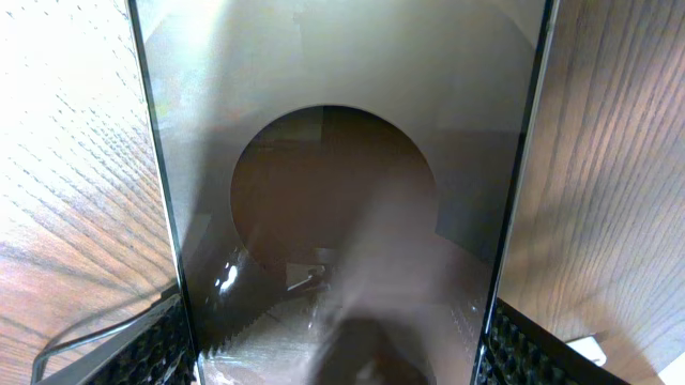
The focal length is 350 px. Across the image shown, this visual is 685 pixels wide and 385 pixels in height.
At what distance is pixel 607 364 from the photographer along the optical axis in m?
0.558

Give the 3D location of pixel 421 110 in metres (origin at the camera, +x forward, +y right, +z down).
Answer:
(0.128, 0.028, -0.030)

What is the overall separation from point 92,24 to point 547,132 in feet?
0.607

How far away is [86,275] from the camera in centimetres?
18.1

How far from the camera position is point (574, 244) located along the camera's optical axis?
0.251 meters

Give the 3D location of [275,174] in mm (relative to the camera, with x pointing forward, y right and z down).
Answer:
(133, -27, -7)

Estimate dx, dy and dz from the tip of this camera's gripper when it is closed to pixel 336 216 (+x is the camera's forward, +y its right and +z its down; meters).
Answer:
(0.044, -0.002, -0.024)

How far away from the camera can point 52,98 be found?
0.115 m

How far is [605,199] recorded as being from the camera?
217mm

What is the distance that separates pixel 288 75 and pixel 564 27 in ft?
0.343

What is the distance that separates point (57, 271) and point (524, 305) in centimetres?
34.7

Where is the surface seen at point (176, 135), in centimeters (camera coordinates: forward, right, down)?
(12.5, -6.1, -2.1)

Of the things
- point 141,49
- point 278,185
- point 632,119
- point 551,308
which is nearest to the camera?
point 141,49

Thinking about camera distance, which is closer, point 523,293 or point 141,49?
point 141,49

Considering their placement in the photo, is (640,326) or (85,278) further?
(640,326)

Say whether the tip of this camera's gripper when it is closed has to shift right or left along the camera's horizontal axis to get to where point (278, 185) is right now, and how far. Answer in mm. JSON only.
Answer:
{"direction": "left", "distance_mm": 25}

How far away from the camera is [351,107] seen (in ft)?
0.406

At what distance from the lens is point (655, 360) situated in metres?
0.612

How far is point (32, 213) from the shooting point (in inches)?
5.77

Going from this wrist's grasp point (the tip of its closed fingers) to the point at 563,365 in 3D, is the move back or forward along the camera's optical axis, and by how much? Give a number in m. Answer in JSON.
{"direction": "back", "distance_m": 0.036}

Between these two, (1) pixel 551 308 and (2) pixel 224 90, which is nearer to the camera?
(2) pixel 224 90

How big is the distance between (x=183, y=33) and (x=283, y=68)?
0.031 m

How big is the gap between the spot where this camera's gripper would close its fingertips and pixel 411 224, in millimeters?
59

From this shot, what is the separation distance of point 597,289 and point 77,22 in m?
0.409

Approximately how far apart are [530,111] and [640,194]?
0.129 meters

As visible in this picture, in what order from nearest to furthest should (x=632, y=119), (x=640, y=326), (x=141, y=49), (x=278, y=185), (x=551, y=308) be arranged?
(x=141, y=49) → (x=278, y=185) → (x=632, y=119) → (x=551, y=308) → (x=640, y=326)

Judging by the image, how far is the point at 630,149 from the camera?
0.612 ft
